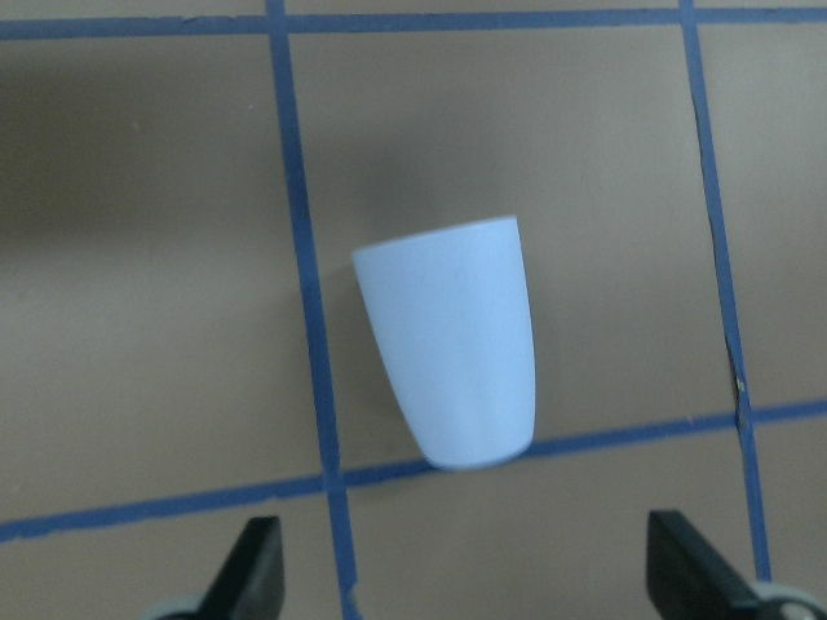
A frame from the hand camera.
(1) Before I do anything, I need to know how wide the cup at <443, 291> is. Report lengths in centimeters. Round it.
Solution: 7 centimetres.
(2) What is the depth value of the cup at <443, 291>? Report lengths in centimeters. Round it.
Solution: 25 centimetres.
(3) What is the true length of the cup at <443, 291>, not its size in pixels? Report lengths in centimeters. Round it.
Solution: 11 centimetres.
